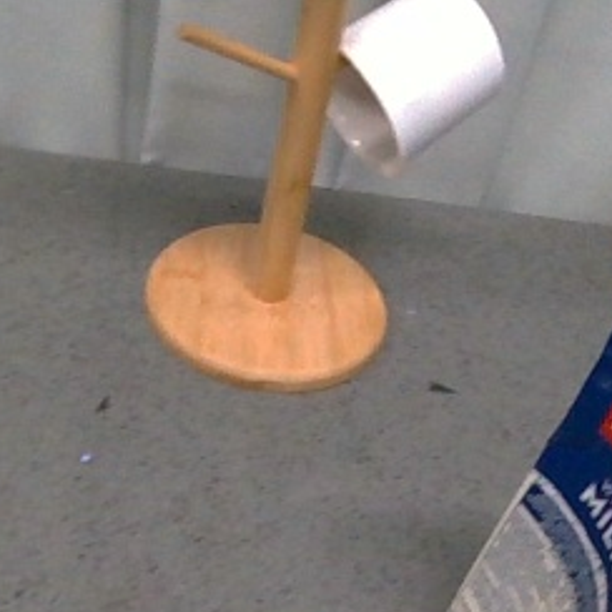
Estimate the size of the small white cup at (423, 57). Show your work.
Actual span ≈ 9.0 cm
Opposite edges: (337, 127), (482, 11)
Span in pixels = √((482 − 337)² + (127 − 11)²) = 186 px
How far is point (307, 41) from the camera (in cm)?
42.6
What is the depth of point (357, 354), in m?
0.511
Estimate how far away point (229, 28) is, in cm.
55.9
